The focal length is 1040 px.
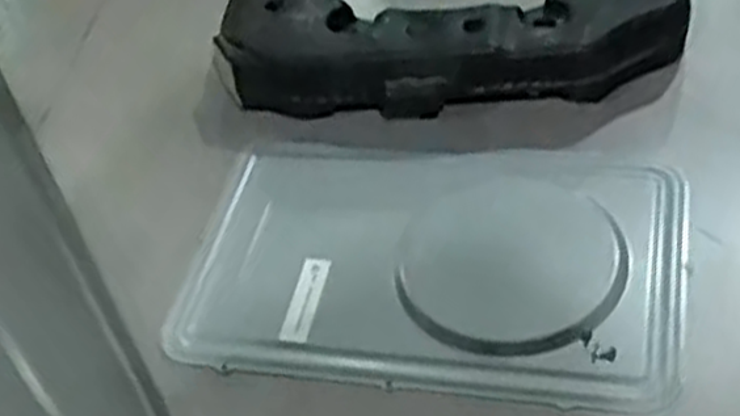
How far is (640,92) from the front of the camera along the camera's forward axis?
1.098 m

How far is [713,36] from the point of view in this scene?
112.4 centimetres

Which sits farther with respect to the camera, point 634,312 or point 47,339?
point 634,312

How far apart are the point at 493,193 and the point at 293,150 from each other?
0.747ft

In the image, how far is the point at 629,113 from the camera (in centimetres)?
106.2

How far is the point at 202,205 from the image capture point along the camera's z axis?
3.633 ft

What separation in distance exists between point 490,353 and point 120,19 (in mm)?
656

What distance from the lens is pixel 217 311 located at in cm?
96.4

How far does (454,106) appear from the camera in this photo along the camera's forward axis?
1.092 meters

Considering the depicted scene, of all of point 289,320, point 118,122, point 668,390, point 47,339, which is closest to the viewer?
point 47,339

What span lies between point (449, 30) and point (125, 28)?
0.419 meters

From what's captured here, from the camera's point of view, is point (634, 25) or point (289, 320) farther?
point (634, 25)

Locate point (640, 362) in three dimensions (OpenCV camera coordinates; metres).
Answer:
(0.225, 0.128, 0.857)

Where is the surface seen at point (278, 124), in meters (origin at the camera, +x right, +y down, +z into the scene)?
(-0.096, -0.089, 1.112)

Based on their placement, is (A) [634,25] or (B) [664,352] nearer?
(B) [664,352]

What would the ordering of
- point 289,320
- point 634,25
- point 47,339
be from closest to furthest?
point 47,339 → point 289,320 → point 634,25

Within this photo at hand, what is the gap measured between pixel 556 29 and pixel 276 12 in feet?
0.976

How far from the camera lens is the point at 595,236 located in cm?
96.3

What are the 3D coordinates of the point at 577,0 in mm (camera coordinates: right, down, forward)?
(218, -217, 1081)

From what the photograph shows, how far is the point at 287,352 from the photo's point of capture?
36.35 inches

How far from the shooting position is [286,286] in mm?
987

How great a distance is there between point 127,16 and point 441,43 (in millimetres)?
418

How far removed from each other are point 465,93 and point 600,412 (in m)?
0.381
